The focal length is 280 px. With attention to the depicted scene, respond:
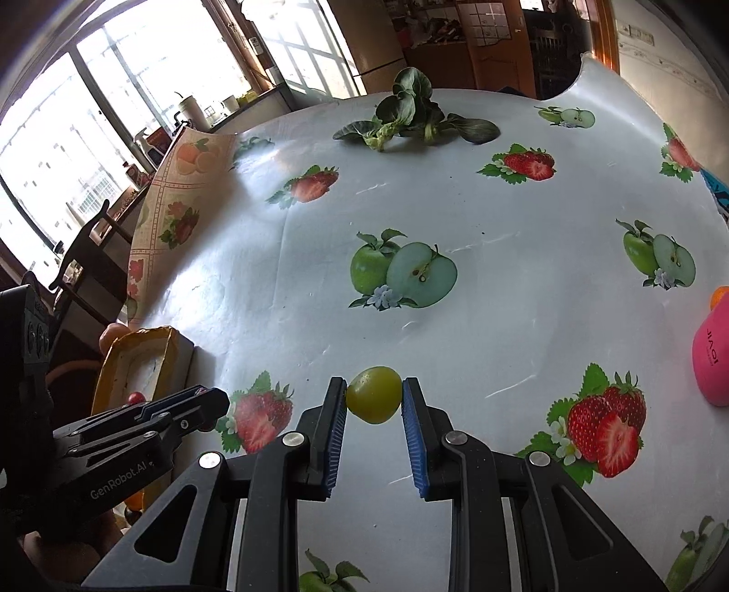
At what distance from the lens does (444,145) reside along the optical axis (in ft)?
0.944

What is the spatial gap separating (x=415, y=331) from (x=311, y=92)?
167.2 cm

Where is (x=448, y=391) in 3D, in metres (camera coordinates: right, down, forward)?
(0.049, 0.050, 0.171)

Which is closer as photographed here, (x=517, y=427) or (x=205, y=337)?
(x=517, y=427)

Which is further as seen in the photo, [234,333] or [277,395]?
[234,333]

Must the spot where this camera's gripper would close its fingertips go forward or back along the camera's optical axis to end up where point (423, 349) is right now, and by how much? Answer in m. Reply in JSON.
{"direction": "forward", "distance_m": 0.064}

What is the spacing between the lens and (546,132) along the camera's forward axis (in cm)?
25.4

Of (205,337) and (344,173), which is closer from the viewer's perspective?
(205,337)

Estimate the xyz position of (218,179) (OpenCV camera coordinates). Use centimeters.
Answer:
(-26.4, -23.1, 39.1)

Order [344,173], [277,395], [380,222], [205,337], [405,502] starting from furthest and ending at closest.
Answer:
[344,173] → [205,337] → [380,222] → [277,395] → [405,502]

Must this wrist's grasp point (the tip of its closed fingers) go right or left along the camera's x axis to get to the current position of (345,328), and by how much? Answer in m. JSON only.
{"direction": "left", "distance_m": 0.023}

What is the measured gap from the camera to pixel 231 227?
331 mm

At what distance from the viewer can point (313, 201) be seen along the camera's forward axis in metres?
0.296

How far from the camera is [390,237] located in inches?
9.68

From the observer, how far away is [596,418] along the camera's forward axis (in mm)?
120

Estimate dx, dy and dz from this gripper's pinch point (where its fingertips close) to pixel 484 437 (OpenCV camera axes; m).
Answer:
(0.065, 0.037, 0.016)

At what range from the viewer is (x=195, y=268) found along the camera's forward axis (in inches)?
13.23

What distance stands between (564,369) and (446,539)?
126 mm

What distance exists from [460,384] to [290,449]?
0.421ft

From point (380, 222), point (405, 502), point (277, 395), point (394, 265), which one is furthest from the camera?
point (380, 222)

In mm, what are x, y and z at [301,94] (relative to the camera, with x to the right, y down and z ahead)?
(-416, -1293, 1242)

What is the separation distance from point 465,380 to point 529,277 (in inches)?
3.74

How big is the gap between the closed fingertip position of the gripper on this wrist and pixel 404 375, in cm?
6.3

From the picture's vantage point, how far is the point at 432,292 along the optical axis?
8.39 inches

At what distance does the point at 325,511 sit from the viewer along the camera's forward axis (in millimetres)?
148

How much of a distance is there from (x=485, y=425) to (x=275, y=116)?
1.815 meters

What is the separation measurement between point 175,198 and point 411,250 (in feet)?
1.434
